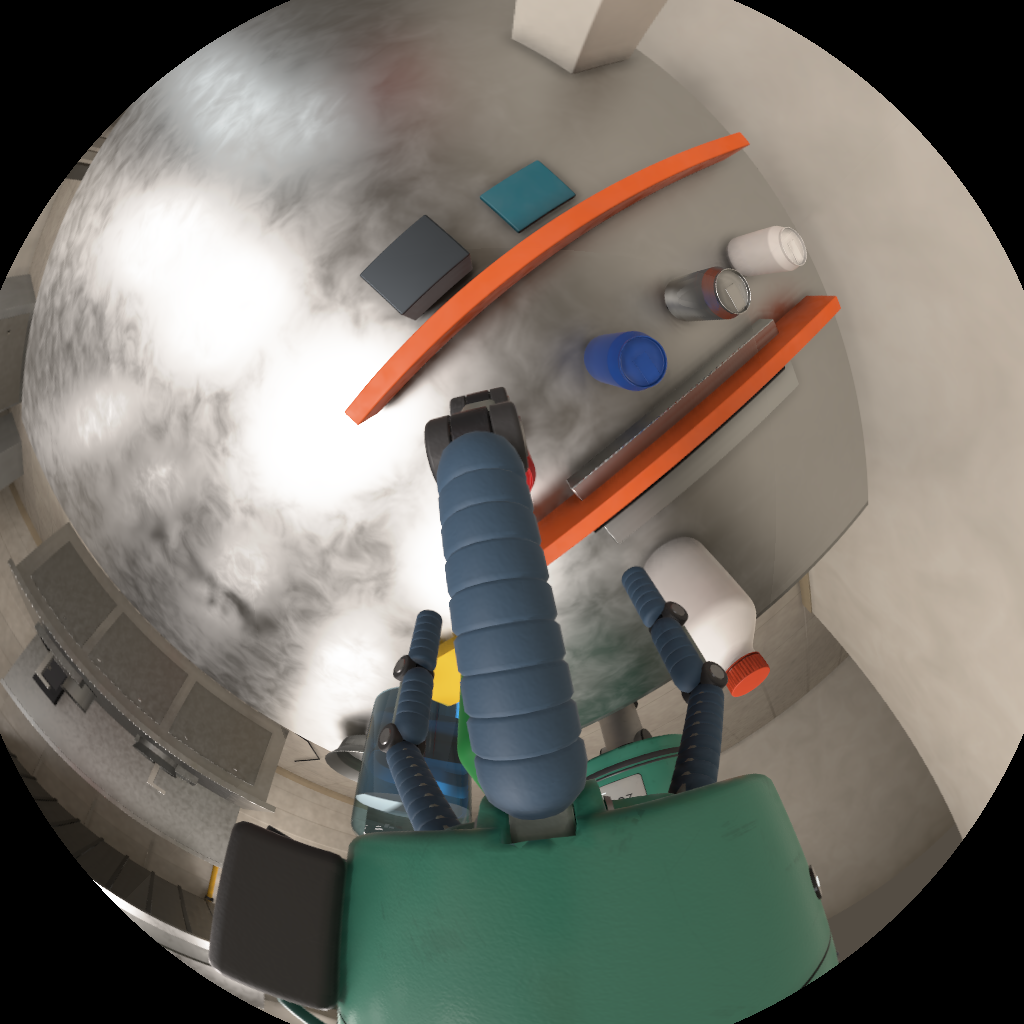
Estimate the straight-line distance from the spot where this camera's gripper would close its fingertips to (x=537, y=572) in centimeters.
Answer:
12.9

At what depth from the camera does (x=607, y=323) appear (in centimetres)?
30.5

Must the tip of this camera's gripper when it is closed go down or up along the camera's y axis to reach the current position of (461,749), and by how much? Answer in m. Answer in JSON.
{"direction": "down", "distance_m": 0.222}

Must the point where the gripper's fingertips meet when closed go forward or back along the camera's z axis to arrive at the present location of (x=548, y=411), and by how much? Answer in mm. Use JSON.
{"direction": "forward", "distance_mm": 171}

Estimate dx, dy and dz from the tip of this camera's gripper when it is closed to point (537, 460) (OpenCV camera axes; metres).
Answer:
(0.025, -0.077, 0.195)

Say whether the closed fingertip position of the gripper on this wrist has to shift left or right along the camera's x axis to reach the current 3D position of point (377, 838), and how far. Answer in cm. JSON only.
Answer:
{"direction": "left", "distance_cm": 2.5}

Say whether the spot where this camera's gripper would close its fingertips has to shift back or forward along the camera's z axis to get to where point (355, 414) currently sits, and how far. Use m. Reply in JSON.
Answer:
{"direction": "forward", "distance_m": 0.100}

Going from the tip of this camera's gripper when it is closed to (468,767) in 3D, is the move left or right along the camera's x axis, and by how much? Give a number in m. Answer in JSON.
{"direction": "left", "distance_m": 0.048}

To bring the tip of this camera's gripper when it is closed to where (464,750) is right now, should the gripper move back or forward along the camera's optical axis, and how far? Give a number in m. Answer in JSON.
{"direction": "forward", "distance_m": 0.101}

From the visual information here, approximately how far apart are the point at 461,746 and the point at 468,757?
0.015 m

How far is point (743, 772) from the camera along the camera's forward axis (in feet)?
9.287

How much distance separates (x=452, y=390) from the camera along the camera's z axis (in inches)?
12.97

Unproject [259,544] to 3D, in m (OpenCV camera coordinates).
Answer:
(-0.369, 0.047, 0.393)

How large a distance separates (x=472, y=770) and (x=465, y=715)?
63 millimetres

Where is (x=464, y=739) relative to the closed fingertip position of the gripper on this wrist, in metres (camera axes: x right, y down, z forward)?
(-0.052, 0.210, 0.109)

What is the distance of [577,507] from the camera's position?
0.363 meters

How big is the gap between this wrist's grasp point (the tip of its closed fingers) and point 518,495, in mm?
125

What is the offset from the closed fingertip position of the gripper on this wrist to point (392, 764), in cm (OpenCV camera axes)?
(-5.2, 8.3, -7.1)

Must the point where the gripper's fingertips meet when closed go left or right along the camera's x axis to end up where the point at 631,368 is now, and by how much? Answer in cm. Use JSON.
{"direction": "right", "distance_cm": 9.1}
